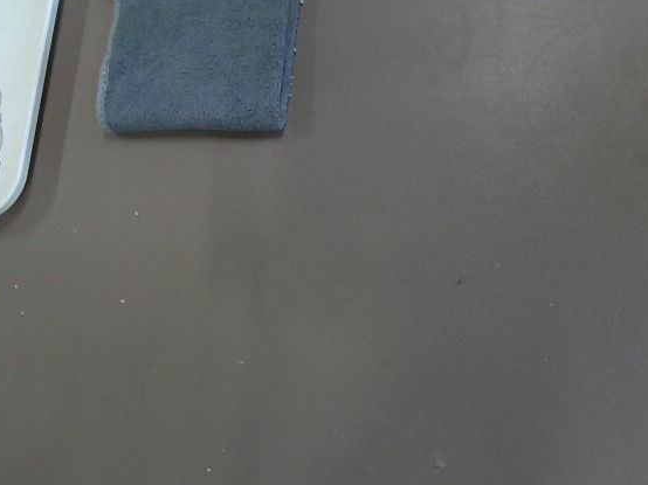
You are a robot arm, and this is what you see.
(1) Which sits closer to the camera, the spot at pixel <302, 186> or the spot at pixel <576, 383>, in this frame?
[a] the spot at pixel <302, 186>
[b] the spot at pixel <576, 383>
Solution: [b]
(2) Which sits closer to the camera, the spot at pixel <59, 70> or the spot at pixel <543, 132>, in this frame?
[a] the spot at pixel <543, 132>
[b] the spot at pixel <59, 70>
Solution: [a]
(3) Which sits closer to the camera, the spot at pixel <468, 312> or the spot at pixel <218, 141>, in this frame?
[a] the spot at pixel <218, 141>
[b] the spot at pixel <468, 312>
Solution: [b]
